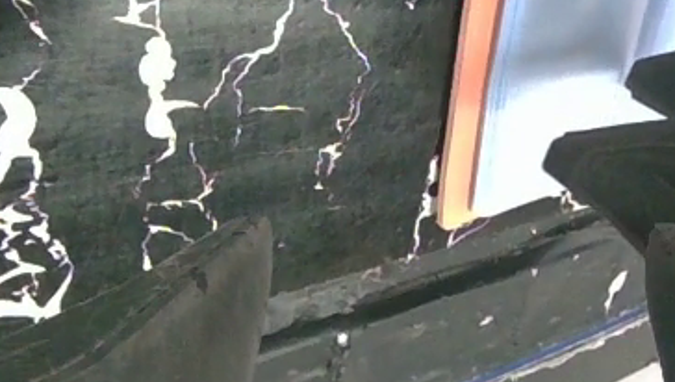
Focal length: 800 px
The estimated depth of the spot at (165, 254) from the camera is 9 inches.
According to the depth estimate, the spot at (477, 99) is 10 inches from the camera.
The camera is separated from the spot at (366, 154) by 10 inches.
